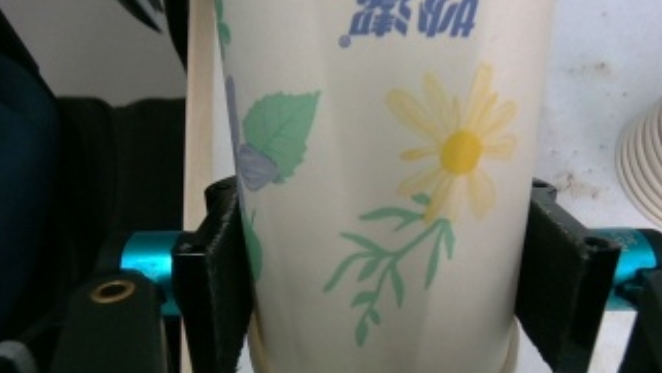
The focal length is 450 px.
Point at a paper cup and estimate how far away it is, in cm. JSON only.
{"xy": [378, 200], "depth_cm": 7.2}
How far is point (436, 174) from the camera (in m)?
0.071
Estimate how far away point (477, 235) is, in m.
0.078
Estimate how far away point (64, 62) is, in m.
0.937
